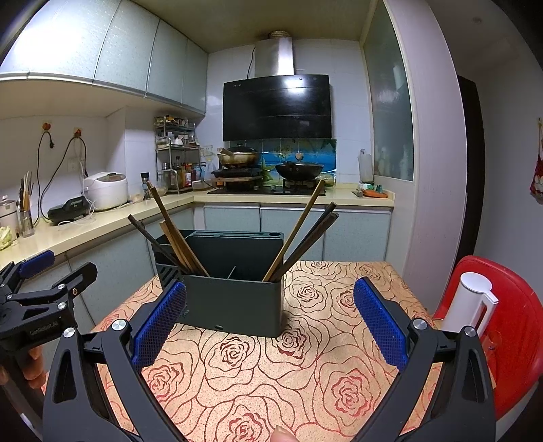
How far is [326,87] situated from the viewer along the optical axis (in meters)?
1.271

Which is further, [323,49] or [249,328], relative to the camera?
[323,49]

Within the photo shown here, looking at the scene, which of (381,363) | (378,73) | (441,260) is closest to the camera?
(381,363)

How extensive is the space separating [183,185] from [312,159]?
3.313 feet

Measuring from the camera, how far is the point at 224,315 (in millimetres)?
312

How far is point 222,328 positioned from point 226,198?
3.148ft

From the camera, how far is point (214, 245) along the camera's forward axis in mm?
326

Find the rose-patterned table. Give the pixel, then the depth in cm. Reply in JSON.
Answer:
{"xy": [305, 367], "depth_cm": 24.7}

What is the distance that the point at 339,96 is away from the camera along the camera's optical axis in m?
1.373

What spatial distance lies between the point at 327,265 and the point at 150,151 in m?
1.399

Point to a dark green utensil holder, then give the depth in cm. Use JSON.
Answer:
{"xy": [234, 306], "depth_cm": 30.2}

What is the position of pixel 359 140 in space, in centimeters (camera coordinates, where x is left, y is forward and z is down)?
(-70.0, 143.7, -64.2)

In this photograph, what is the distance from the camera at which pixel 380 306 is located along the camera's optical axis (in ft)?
0.248

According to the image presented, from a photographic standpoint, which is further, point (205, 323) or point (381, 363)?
point (205, 323)

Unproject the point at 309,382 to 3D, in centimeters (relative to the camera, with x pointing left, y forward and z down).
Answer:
(-5.5, 22.0, 21.6)

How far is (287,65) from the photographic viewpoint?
130.4cm

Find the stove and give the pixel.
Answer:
[266, 191]

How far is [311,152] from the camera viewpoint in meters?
1.549

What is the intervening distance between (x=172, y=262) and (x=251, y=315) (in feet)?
0.490

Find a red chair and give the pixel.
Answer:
(509, 323)

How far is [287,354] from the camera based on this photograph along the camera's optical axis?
0.276m

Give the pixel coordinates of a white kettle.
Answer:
(468, 303)
